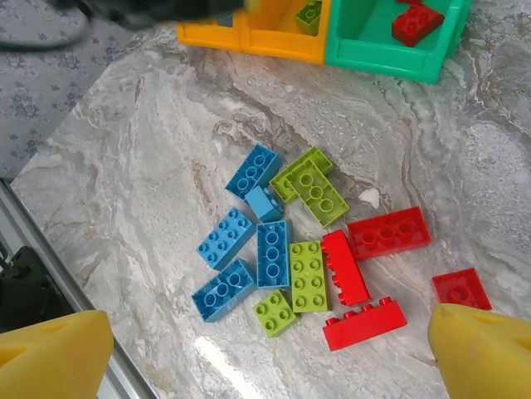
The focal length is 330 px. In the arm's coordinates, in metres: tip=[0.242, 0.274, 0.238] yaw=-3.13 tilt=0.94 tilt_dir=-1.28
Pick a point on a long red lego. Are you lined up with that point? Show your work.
Long red lego: pixel (382, 319)
Spot straight below the gripper: (356, 340)
Offset right in the picture ≈ 0.022 m
Offset up in the picture ≈ 0.014 m
Picture right, in the arm's axes = (cos(yaw), sin(yaw)) = (cos(-3.13), sin(-3.13)) = (-1.000, -0.012)
Picture up, in the arm's axes = (-sin(yaw), cos(yaw)) = (0.012, -1.000)
Move = offset right × picture right + offset up × picture up = 0.022 × (-1.000, -0.012) + 0.014 × (0.012, -1.000) = (-0.022, -0.014) m
Goal = tip + move = (0.242, 0.274) + (-0.022, -0.014) = (0.220, 0.260) m
Length of the move = √((-0.022)² + (-0.014)²) = 0.026 m
Lined up (within 0.02 m)? 0.026 ≥ 0.02, so no
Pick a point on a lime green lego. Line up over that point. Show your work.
Lime green lego: pixel (274, 312)
Spot straight below the gripper: (356, 340)
Offset right in the picture ≈ -0.072 m
Offset up in the picture ≈ 0.026 m
Picture right, in the arm's axes = (cos(yaw), sin(yaw)) = (cos(-3.13), sin(-3.13)) = (-1.000, -0.012)
Picture up, in the arm's axes = (-sin(yaw), cos(yaw)) = (0.012, -1.000)
Move = offset right × picture right + offset up × picture up = -0.072 × (-1.000, -0.012) + 0.026 × (0.012, -1.000) = (0.072, -0.025) m
Goal = tip + move = (0.242, 0.274) + (0.072, -0.025) = (0.314, 0.249) m
Length of the move = √(0.072² + (-0.025)²) = 0.076 m
Already lined up (within 0.02 m)? 0.076 ≥ 0.02, so no
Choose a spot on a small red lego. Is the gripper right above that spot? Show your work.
Small red lego: pixel (460, 287)
Spot straight below the gripper: (356, 340)
Offset right in the picture ≈ 0.082 m
Offset up in the picture ≈ 0.035 m
Picture right, in the arm's axes = (cos(yaw), sin(yaw)) = (cos(-3.13), sin(-3.13)) = (-1.000, -0.012)
Picture up, in the arm's axes = (-sin(yaw), cos(yaw)) = (0.012, -1.000)
Move = offset right × picture right + offset up × picture up = 0.082 × (-1.000, -0.012) + 0.035 × (0.012, -1.000) = (-0.082, -0.036) m
Goal = tip + move = (0.242, 0.274) + (-0.082, -0.036) = (0.160, 0.238) m
Length of the move = √((-0.082)² + (-0.036)²) = 0.090 m
Lined up (within 0.02 m)? 0.090 ≥ 0.02, so no
